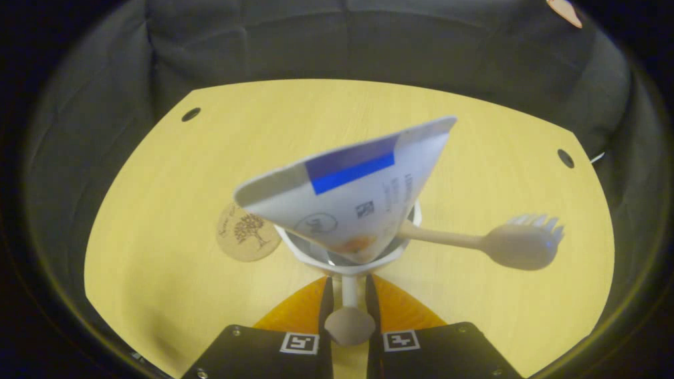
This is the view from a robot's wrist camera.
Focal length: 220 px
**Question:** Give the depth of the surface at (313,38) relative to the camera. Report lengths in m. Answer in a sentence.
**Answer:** The depth is 0.390 m.

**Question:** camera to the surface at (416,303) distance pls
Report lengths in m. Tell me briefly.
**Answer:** Looks like 0.095 m.

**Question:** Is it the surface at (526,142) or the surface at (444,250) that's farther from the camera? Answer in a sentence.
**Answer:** The surface at (526,142) is further away.

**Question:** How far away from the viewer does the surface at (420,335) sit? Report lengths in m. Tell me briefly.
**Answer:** Estimated at 0.061 m.

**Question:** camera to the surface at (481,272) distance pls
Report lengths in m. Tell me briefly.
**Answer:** About 0.166 m from the camera.

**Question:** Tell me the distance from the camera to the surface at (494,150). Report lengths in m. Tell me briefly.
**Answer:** Looks like 0.258 m.

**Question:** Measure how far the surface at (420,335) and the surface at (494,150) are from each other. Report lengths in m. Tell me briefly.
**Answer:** Approximately 0.315 m.

